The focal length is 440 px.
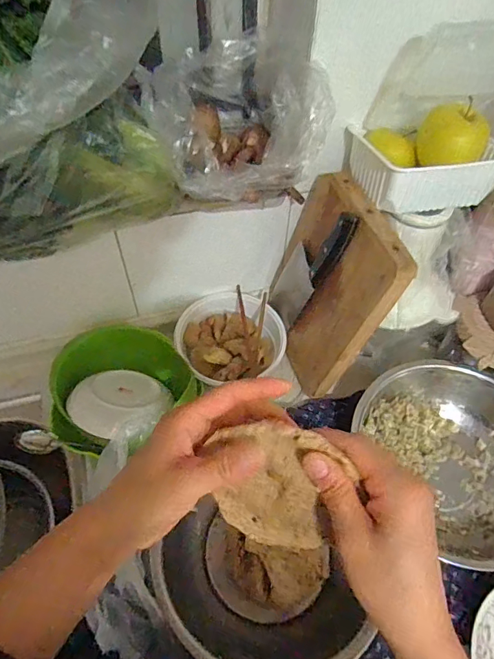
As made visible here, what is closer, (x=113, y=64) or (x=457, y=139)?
(x=113, y=64)

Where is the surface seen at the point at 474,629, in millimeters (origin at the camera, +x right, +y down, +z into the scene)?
(263, 347, 511)

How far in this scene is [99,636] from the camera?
44.7cm

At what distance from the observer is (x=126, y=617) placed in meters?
0.472

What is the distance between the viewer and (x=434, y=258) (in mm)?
604

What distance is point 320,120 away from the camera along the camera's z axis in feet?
1.506

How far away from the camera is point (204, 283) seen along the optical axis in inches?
29.61

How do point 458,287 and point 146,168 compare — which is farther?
point 458,287

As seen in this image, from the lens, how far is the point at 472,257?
0.636 meters

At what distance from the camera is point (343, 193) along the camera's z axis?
544mm

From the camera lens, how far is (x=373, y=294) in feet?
1.697

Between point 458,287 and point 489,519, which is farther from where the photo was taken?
point 458,287

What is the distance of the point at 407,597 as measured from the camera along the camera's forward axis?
22.2 centimetres

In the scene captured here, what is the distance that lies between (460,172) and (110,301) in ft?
1.706

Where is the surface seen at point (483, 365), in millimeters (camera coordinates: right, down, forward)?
(336, 51, 626)

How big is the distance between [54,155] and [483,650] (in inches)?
28.29

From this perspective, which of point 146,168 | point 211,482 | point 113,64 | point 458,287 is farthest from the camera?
point 458,287

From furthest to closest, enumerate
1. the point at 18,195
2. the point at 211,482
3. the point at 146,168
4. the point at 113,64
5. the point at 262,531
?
the point at 146,168
the point at 18,195
the point at 113,64
the point at 262,531
the point at 211,482

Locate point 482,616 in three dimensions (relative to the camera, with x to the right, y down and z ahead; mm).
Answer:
(280, 340, 524)

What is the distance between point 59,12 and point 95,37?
1.26 inches

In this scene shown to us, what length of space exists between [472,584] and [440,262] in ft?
1.372

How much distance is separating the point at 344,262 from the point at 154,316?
34.8 cm

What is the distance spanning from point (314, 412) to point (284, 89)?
440 millimetres
